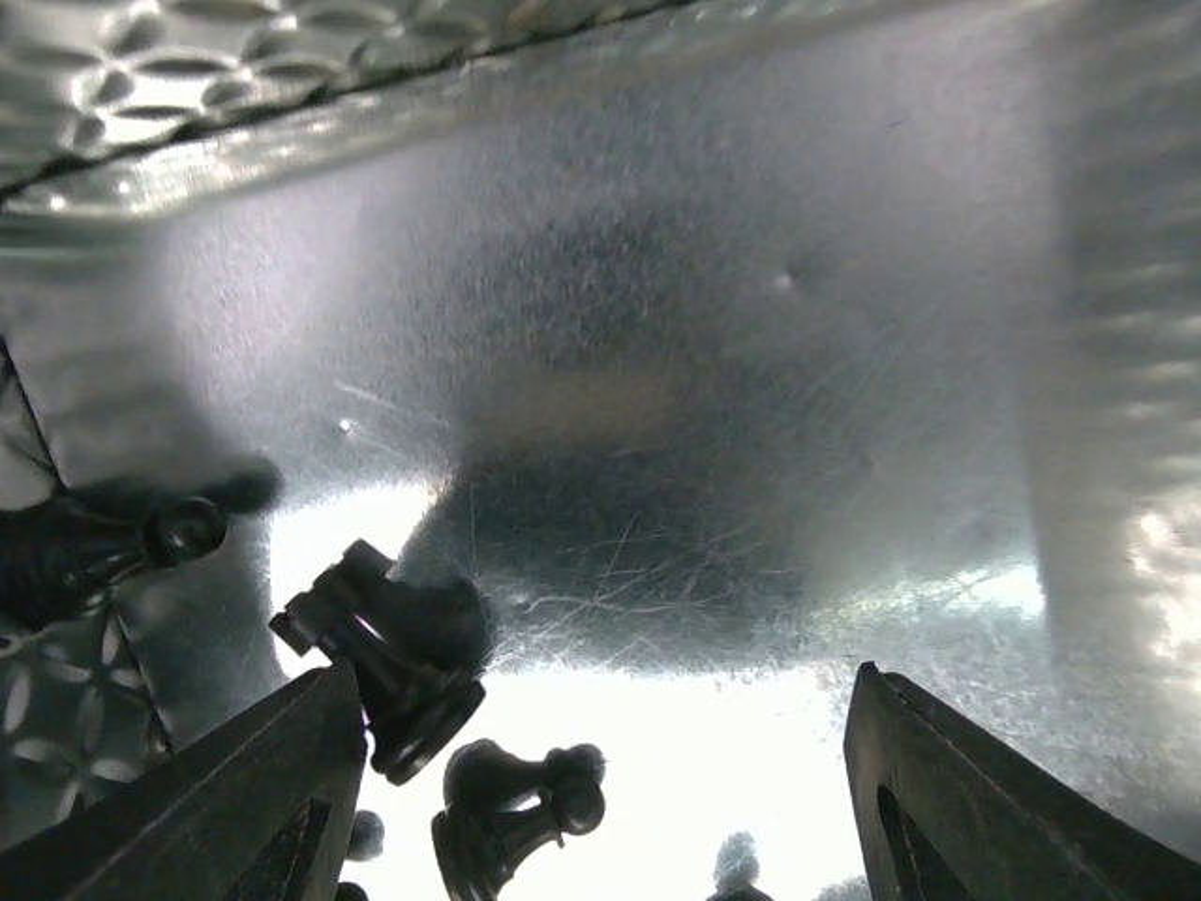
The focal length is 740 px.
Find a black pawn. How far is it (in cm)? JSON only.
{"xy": [481, 849], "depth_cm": 10.2}
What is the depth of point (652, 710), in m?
0.114
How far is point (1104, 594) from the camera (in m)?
0.112
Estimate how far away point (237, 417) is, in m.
0.104
